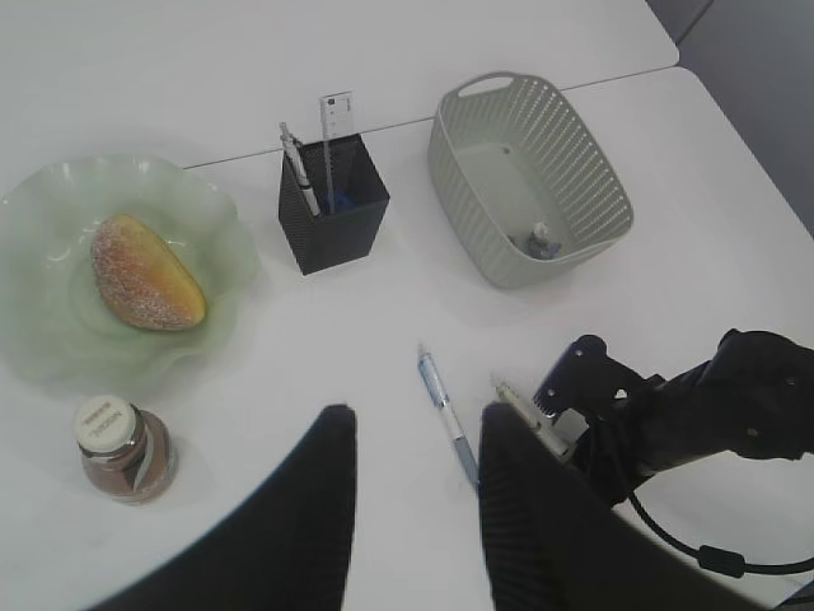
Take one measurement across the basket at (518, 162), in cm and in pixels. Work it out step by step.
Real size ≈ 17.7 cm
Edges: (447, 213), (592, 136)
Size in pixels = √((592 - 447)² + (213 - 136)²) = 164 px
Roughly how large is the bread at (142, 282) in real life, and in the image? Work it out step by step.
Real size ≈ 10.9 cm
Edges: (99, 227), (179, 329)
Size in pixels = √((179 - 99)² + (329 - 227)²) = 130 px
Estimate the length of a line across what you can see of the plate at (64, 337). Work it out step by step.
Real size ≈ 21.2 cm
Edges: (129, 155), (129, 391)
Size in pixels = 391 - 155 = 236 px
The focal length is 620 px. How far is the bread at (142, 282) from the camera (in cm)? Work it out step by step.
Distance = focal length × real size / size in pixels = 620 × 10.9 / 130 = 52.0 cm
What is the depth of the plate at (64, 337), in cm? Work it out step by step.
Distance = focal length × real size / size in pixels = 620 × 21.2 / 236 = 55.7 cm
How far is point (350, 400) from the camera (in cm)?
57.6
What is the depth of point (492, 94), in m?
0.69
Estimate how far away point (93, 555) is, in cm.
47.8
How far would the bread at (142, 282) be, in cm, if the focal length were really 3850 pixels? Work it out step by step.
Distance = focal length × real size / size in pixels = 3850 × 10.9 / 130 = 322.8 cm
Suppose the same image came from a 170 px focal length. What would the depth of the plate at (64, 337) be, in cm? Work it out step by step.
Distance = focal length × real size / size in pixels = 170 × 21.2 / 236 = 15.3 cm
